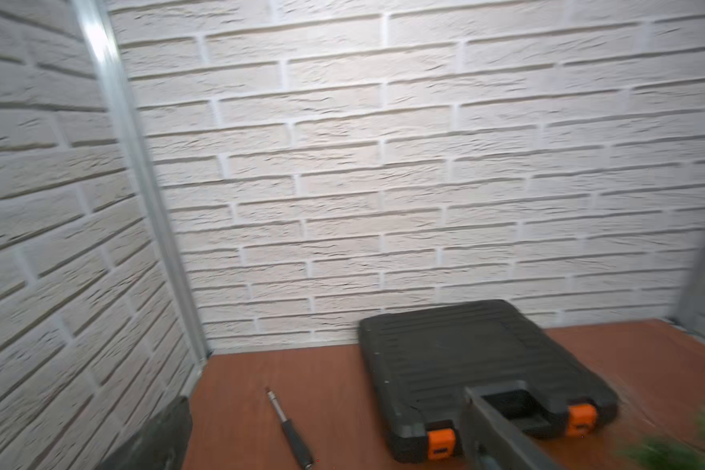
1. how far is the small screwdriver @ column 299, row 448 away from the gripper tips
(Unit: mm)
434
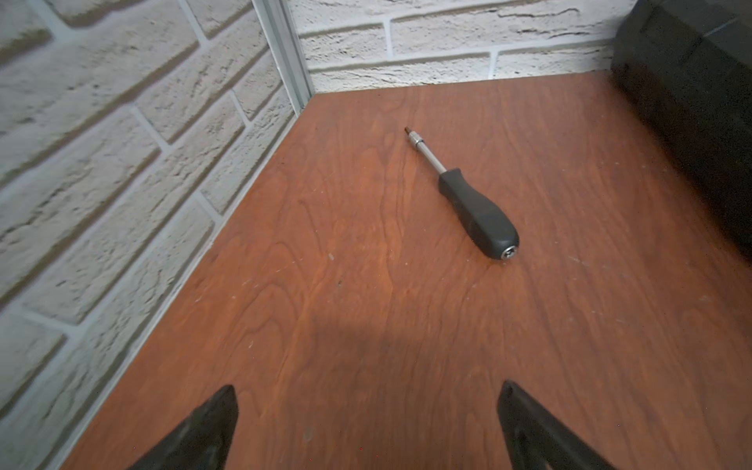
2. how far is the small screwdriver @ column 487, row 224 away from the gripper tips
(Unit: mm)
142
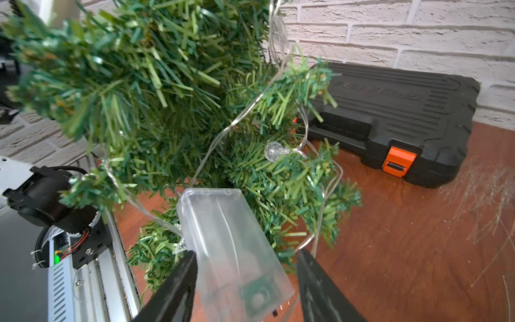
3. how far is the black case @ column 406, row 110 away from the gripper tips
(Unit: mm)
419
